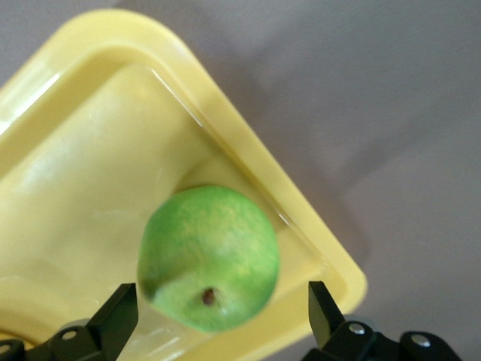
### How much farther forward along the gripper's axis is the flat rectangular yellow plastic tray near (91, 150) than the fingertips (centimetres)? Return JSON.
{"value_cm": 1.7}

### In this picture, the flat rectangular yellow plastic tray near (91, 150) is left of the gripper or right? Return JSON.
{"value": "left"}

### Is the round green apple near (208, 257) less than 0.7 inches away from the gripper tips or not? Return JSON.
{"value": false}

